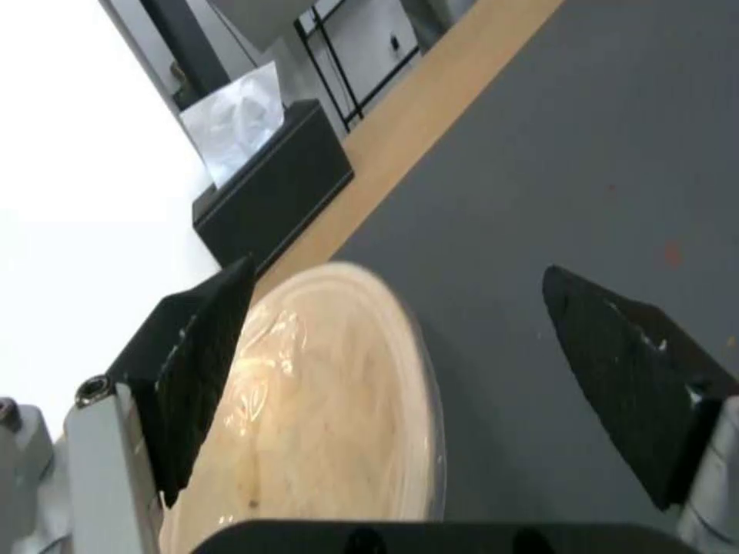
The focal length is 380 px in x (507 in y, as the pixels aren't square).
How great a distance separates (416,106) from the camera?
56.0 cm

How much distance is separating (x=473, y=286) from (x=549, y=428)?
0.10 m

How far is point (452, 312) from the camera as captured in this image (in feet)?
0.88

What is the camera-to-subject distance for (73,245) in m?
0.55

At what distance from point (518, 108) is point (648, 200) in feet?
0.58

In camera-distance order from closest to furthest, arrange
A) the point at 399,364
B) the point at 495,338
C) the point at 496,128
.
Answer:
1. the point at 399,364
2. the point at 495,338
3. the point at 496,128

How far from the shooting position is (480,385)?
22.3cm

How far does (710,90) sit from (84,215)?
2.346 feet

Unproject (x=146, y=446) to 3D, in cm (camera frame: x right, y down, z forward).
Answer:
(-4.6, 2.7, 7.7)

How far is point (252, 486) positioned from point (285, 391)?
4.9cm

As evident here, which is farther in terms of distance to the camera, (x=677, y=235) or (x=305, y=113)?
(x=305, y=113)

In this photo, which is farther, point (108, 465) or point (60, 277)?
point (60, 277)

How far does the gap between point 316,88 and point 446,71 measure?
2309mm

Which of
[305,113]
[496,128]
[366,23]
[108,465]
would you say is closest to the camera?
[108,465]

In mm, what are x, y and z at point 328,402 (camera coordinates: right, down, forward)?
(-24, 58, 229)

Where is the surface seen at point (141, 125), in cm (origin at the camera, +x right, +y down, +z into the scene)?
(-33.4, -16.7, 54.8)

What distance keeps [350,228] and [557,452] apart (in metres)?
0.30

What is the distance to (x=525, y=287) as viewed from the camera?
0.25 meters

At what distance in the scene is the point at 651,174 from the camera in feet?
0.80

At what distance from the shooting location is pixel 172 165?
1.889 ft

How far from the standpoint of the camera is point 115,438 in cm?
6.6

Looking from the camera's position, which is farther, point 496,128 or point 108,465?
point 496,128

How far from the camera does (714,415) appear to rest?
71 millimetres
